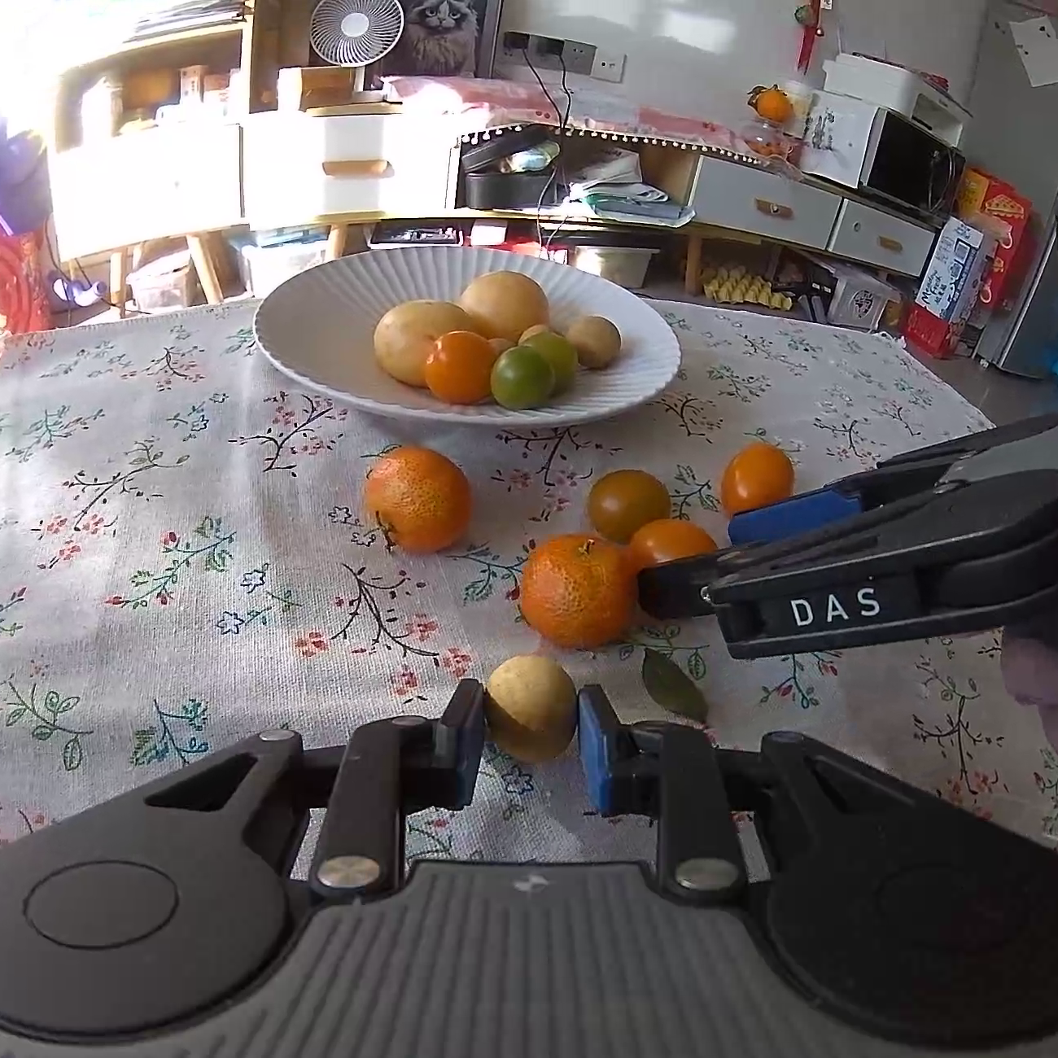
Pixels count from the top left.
> On screen, must the orange fruit near 414,494 move down or up to reach the white ribbed plate near 314,325?
Up
> Fingers open to 0.02 m. Is the orange fruit near 414,494 too wide for them?
Yes
> If the camera stays put, does the white ribbed plate near 314,325 need to go right or left to end up horizontally centred?
Right
